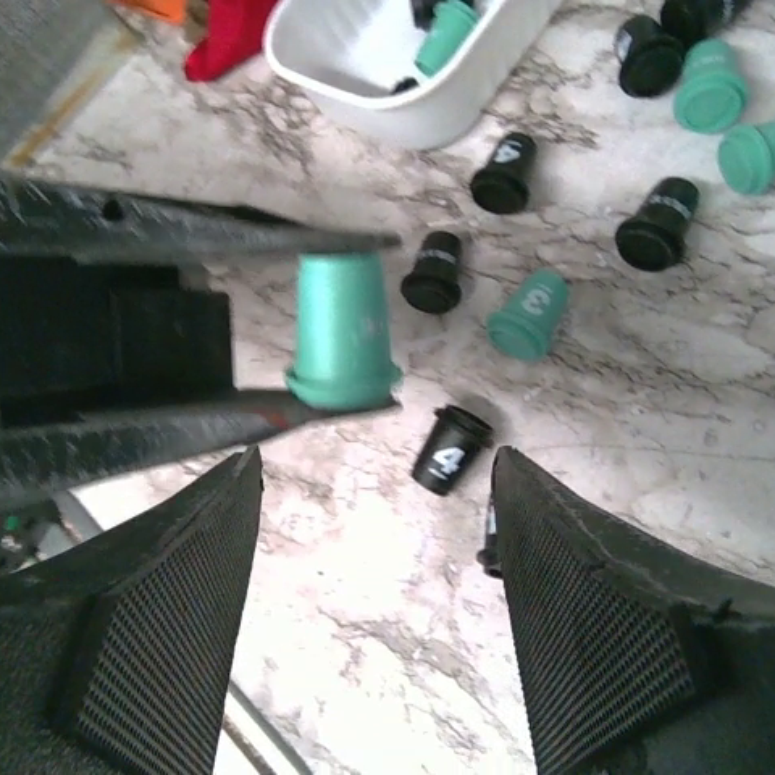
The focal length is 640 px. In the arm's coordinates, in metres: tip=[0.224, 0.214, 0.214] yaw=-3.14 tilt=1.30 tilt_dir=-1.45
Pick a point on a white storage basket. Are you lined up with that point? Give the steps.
White storage basket: pixel (344, 49)
Going straight down, the gripper lands at: (529, 568)
Gap right in the image: about -0.100 m
Gap up in the image: about 0.383 m
Image right, in the arm's axes = (cos(yaw), sin(yaw)) = (cos(-3.14), sin(-3.14)) = (-1.000, -0.002)
Image up, in the arm's axes = (-sin(yaw), cos(yaw)) = (0.002, -1.000)
Move = gap right * image right + gap up * image up = -0.100 * (-1.000, -0.002) + 0.383 * (0.002, -1.000) = (0.101, -0.383) m
New position = tip + move = (0.224, 0.214) + (0.101, -0.383) = (0.325, -0.169) m
Length of the move = sqrt(0.101^2 + (-0.383)^2) = 0.396 m
Lined up (within 0.02 m)? 0.396 >= 0.02, so no
